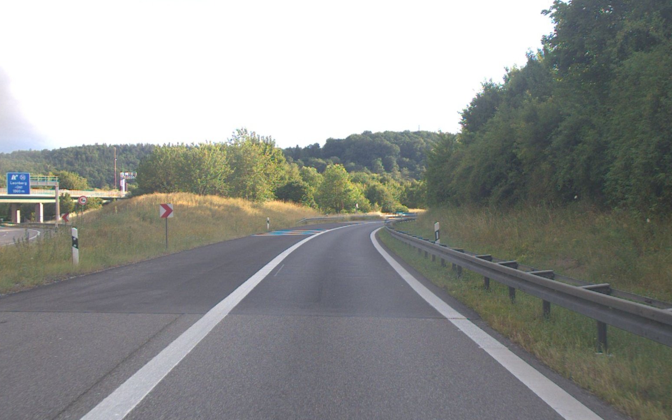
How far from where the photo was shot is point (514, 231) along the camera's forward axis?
2523cm

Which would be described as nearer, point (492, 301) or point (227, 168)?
point (492, 301)

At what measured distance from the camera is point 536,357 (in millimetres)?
7526

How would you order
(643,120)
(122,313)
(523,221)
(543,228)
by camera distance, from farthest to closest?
(523,221) → (543,228) → (643,120) → (122,313)

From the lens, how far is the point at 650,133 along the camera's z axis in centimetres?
1671

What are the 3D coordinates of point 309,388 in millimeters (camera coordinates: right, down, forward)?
(-229, 1492, 6131)

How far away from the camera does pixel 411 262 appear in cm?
2215

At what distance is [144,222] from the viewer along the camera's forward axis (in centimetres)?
3719

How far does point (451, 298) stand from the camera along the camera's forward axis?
1285cm

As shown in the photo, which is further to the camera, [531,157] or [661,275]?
[531,157]

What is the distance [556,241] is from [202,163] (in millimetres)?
57423

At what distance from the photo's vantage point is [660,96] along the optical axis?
17.0 m

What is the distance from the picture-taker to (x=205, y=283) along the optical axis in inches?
578

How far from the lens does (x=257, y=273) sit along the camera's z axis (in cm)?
1727

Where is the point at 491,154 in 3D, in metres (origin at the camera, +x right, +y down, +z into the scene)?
(7.46, -2.52, 33.31)

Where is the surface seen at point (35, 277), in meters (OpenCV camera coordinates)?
(-6.17, 1.33, 14.41)

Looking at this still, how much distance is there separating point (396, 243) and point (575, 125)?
1164 centimetres

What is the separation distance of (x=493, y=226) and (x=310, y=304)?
17.2 metres

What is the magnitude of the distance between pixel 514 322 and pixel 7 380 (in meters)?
6.45

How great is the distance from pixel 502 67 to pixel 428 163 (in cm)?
1012

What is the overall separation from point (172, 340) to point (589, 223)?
14664 millimetres

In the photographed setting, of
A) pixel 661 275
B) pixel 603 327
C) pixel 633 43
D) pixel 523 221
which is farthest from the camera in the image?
pixel 523 221

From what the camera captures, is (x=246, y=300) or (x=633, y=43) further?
(x=633, y=43)
